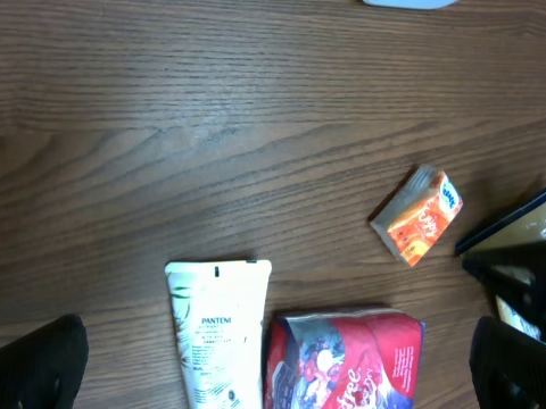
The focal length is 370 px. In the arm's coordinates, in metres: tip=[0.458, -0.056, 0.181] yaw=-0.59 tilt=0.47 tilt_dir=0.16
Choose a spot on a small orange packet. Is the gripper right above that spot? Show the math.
Small orange packet: pixel (412, 222)
Where the gripper would land: (180, 217)
Error right in the image: about 0.181 m
Error up in the image: about -0.008 m
Image right, in the arm's axes = (cos(yaw), sin(yaw)) = (cos(-0.59), sin(-0.59)) = (0.831, -0.556)
Image up, in the arm's axes = (-sin(yaw), cos(yaw)) = (0.556, 0.831)
Move = error right * image right + error up * image up = 0.181 * (0.831, -0.556) + (-0.008) * (0.556, 0.831) = (0.146, -0.107) m
Goal = tip + move = (0.458, -0.056) + (0.146, -0.107) = (0.604, -0.163) m
Length of the move = sqrt(0.146^2 + (-0.107)^2) = 0.181 m
Lined up (within 0.02 m)? 0.181 >= 0.02, so no
